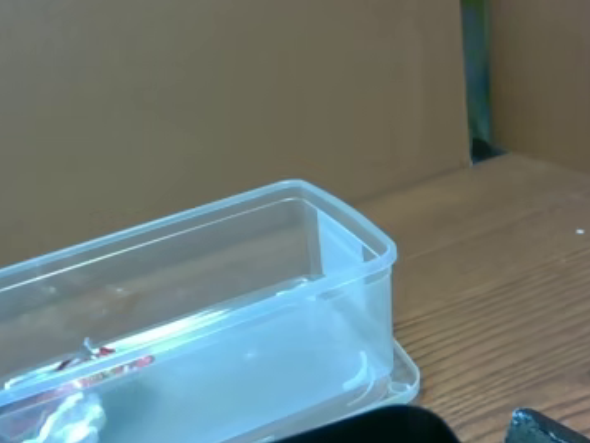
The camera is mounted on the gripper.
[request] If I'm looking through this camera, how far away is pixel 156,205 in metres?
[reply] It's 0.603 m away.
[request] At what distance from the camera does pixel 166,66 appear in metres?
[reply] Somewhere near 0.561 m.
[request] Please tell me the depth of pixel 536,270 as seen from the camera. Measure in metres.
[reply] 0.480 m or so.
[request] Where along the depth axis is pixel 247,409, counting from the camera in metres?
[reply] Depth: 0.332 m.
